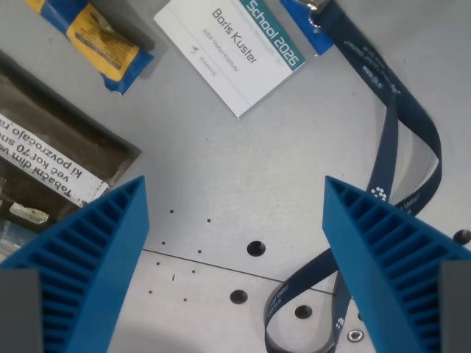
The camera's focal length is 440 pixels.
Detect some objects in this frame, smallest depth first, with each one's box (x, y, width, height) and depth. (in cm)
1. yellow blue snack wrapper: [25, 0, 128, 94], 32.8 cm
2. blue plastic badge holder: [280, 0, 53, 54], 34.0 cm
3. dark blue lanyard: [264, 1, 178, 352], 36.7 cm
4. brown tobacco pouch: [0, 60, 138, 172], 38.7 cm

